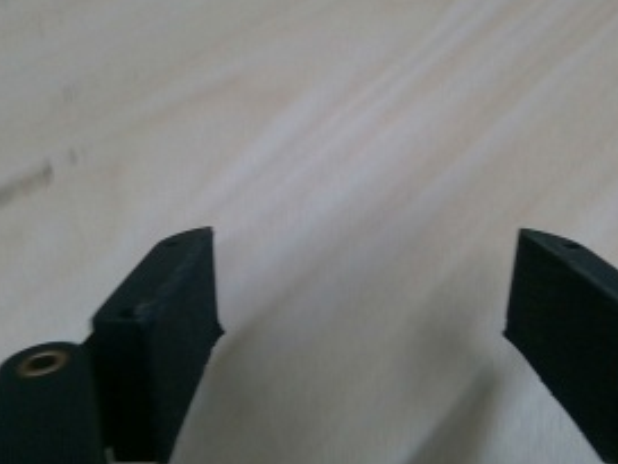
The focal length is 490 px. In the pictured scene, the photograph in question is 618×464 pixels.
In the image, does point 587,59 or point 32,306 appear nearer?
point 32,306

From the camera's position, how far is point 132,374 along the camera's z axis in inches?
2.63

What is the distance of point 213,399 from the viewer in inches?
4.26

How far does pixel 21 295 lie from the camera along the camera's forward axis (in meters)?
0.120

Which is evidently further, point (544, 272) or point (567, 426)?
point (567, 426)

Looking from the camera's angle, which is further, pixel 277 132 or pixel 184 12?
pixel 184 12

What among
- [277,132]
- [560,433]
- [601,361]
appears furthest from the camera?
[277,132]

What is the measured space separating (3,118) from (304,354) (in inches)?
4.51

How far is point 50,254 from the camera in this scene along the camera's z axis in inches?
4.93

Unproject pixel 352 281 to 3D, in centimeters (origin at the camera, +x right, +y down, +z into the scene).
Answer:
(1.1, 1.2, 12.2)

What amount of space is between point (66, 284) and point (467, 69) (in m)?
0.136

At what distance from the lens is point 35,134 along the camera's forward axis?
0.475ft

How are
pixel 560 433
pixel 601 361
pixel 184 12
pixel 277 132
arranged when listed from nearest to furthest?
1. pixel 601 361
2. pixel 560 433
3. pixel 277 132
4. pixel 184 12

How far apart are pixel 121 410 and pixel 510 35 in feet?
0.552

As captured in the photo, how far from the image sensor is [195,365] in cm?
8.2

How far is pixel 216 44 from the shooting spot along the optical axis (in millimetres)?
165

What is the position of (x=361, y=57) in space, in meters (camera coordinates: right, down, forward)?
(0.017, -0.058, 0.162)

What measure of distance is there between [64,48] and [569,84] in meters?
0.166

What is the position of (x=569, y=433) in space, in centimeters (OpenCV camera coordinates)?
(5.7, 4.4, 10.5)

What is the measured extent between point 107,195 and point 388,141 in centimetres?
8.0

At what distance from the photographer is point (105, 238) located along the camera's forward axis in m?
0.128

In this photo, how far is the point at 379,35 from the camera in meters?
0.168

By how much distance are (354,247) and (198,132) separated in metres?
0.059
